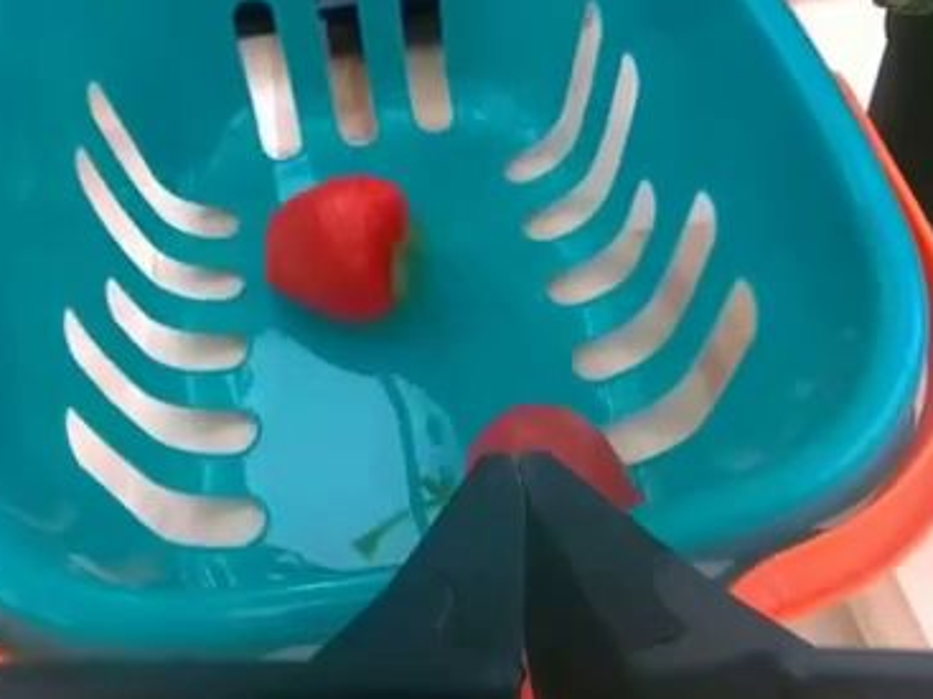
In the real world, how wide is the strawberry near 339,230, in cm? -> 4.0 centimeters
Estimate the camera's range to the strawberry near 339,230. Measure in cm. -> 22.7 centimeters
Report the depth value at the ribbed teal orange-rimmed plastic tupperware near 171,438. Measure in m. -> 0.215 meters
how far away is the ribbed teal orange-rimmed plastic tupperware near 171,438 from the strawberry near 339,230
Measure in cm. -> 7.1 centimeters
